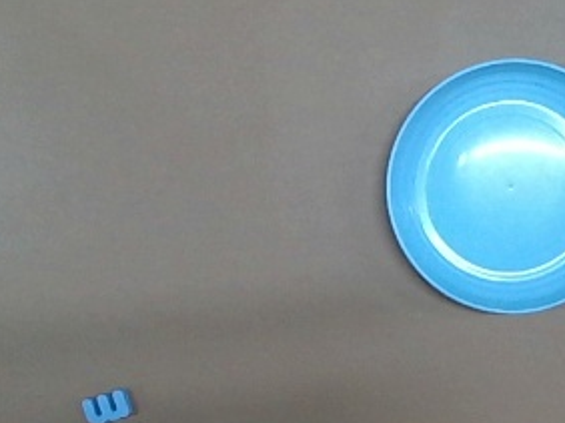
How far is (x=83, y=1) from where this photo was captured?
2.186 feet

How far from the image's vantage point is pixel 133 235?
66.4cm

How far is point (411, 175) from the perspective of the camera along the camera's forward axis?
0.61m

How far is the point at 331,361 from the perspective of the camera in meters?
0.64

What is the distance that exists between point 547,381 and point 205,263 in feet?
0.98

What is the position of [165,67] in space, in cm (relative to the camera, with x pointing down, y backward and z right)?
(-11.5, -65.6, -9.1)

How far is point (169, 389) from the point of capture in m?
0.66

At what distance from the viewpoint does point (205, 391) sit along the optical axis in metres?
0.66

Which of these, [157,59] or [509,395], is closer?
[509,395]

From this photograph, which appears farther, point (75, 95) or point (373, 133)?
point (75, 95)

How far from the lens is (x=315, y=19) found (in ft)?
2.08

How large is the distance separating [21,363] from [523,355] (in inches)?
16.53

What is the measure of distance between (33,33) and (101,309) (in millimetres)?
230

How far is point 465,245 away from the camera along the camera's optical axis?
0.61 meters

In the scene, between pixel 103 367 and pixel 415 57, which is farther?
pixel 103 367

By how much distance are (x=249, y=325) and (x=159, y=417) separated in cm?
11.1

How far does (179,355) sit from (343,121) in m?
0.24

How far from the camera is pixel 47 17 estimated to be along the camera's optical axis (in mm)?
672

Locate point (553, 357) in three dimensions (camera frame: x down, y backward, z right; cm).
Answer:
(12.0, -60.5, 22.2)

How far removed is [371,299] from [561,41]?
258 mm

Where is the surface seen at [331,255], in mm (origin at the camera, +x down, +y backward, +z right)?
(36, -636, 41)
